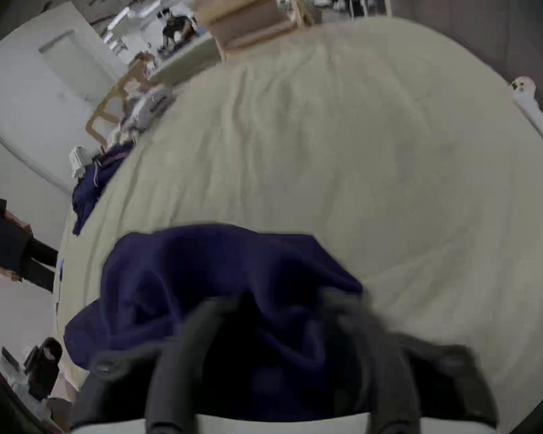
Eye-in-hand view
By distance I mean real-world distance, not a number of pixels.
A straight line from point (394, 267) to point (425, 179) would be 7.9 centimetres long.
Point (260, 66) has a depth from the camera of 32.4 centimetres.
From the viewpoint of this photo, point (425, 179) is 12.2 centimetres away.
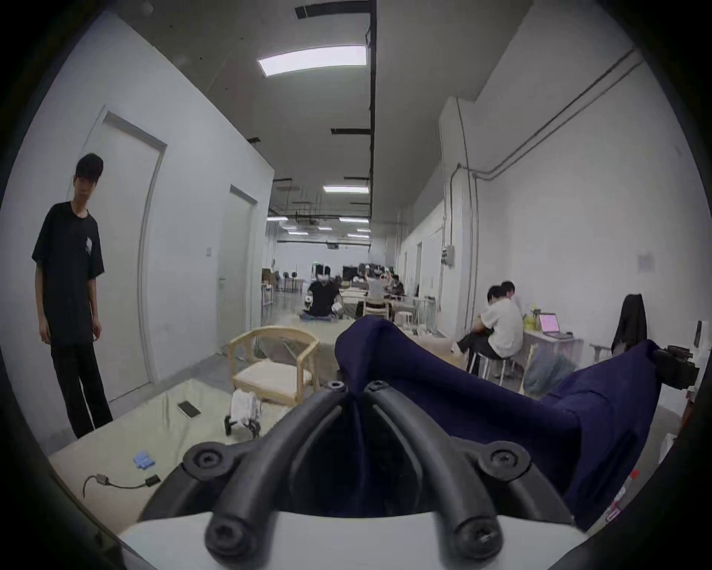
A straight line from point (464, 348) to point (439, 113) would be 531.6 centimetres long.
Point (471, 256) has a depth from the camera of 334.0 centimetres.
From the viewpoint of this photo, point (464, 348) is 217.2 centimetres away.
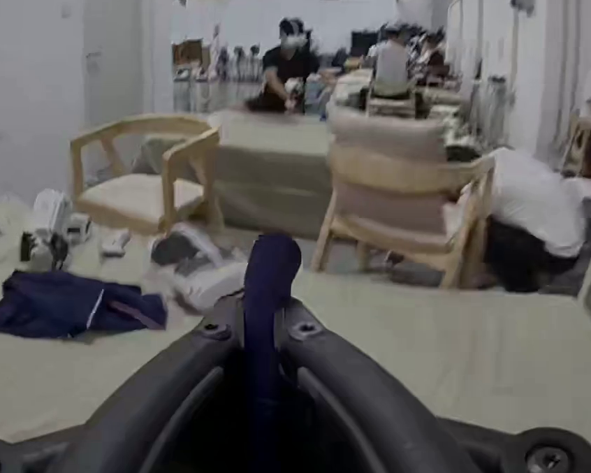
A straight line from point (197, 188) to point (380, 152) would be 77.8 centimetres long.
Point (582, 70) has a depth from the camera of 258.1 centimetres.
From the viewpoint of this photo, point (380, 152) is 117.1 centimetres away.
